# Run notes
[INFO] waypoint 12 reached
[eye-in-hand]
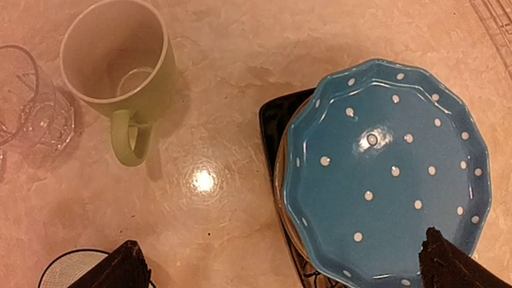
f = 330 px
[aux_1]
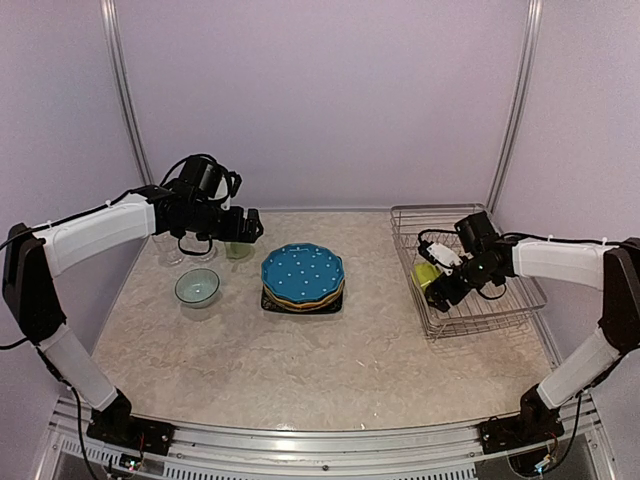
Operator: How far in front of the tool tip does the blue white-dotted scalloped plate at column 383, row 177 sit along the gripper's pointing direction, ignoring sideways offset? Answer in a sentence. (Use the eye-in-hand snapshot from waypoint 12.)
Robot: The blue white-dotted scalloped plate at column 383, row 177 lies ahead of the gripper tips, along the gripper axis, by 13.0 centimeters.
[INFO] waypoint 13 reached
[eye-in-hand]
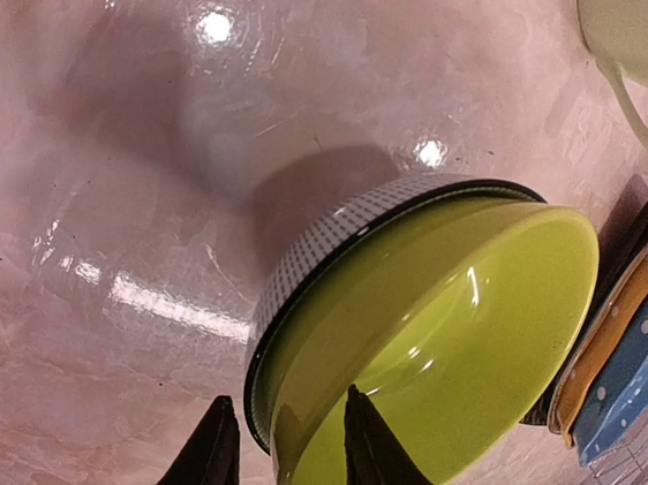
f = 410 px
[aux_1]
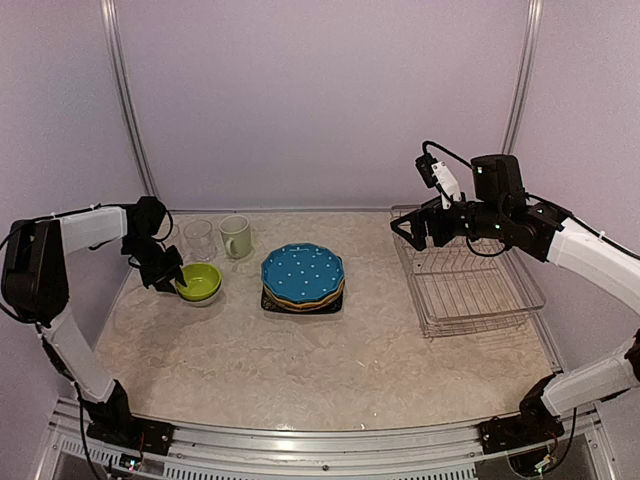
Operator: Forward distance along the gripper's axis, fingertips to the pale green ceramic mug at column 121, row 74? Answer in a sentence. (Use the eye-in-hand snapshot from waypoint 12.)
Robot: The approach-axis offset between the TCP and the pale green ceramic mug at column 121, row 74 is 20.3 centimeters.
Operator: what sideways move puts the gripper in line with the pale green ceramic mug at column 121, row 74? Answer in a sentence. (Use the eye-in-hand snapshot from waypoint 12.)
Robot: The left-right offset of the pale green ceramic mug at column 121, row 74 with respect to the end effector is 14.9 centimeters to the left.
